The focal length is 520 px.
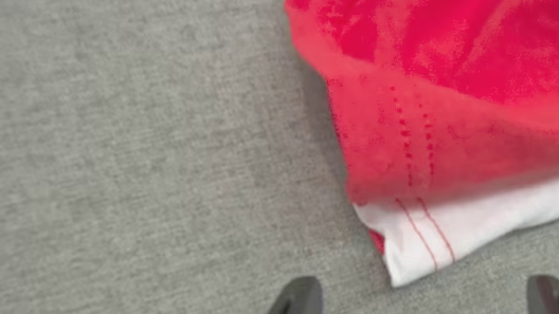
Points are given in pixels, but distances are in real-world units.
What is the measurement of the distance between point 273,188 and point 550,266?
2.95 inches

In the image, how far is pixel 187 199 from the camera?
0.431 feet

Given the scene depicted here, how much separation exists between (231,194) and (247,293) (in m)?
0.024

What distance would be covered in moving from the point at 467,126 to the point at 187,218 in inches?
2.65

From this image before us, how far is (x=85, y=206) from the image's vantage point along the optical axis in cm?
13.1

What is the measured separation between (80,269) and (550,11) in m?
0.123

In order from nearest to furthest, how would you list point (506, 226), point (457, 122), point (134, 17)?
point (457, 122)
point (506, 226)
point (134, 17)

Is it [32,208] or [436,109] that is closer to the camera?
[436,109]

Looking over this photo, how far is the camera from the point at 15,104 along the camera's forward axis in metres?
0.141

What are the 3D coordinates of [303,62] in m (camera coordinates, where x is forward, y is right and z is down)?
(0.146, 0.007, -0.025)

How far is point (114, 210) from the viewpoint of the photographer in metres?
0.131

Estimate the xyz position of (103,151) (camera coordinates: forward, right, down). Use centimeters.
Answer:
(13.6, -3.9, -0.1)

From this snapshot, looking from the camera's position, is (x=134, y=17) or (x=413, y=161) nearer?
(x=413, y=161)

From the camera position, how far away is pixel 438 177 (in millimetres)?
105

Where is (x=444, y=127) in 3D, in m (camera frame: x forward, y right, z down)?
(0.100, 0.031, -0.006)

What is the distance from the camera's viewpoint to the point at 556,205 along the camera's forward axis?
124 mm

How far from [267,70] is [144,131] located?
3.3 cm

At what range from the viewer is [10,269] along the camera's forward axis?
126 mm

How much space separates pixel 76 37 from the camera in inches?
5.87

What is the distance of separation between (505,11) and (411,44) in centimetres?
2.4

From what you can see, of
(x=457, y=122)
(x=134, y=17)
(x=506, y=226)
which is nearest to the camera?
(x=457, y=122)

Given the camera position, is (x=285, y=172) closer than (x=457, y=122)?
No

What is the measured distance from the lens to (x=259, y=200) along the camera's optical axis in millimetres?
131
